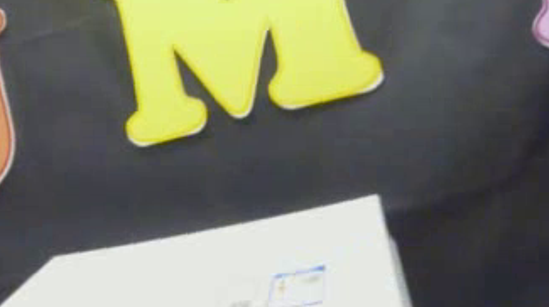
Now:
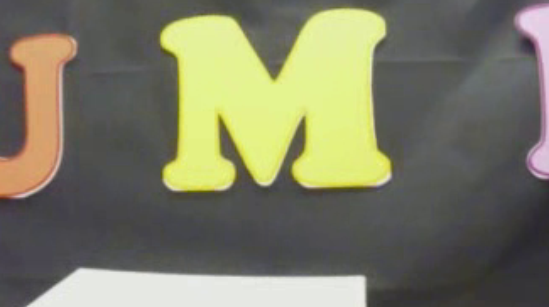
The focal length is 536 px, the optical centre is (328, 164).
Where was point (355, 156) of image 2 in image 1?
[337, 61]
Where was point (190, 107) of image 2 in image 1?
[140, 49]
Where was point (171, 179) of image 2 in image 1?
[137, 134]
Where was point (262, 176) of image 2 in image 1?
[237, 107]
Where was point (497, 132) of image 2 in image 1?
[492, 6]
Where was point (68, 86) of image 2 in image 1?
[5, 61]
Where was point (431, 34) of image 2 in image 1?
out of view
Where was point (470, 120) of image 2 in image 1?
out of view
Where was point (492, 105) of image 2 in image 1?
out of view
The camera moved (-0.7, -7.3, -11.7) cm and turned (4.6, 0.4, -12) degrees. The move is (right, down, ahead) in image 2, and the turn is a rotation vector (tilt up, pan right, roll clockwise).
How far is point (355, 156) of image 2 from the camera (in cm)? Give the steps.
Match in image 1: (337, 61)
Lens distortion: too large to triangulate
Estimated depth ≈ 83.3 cm
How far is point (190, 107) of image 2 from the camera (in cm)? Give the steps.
Match in image 1: (140, 49)
Lens distortion: too large to triangulate
Estimated depth ≈ 82.0 cm
